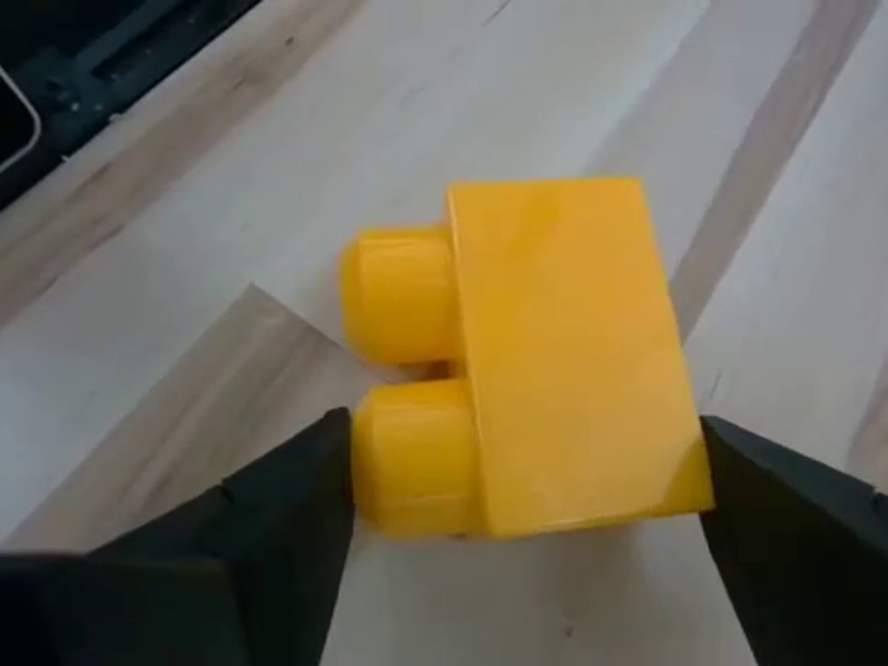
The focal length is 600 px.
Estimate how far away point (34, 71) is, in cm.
12.9
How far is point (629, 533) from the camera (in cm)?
12.4
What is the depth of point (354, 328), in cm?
10.9
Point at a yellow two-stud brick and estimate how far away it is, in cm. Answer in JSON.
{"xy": [565, 352], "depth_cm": 9.9}
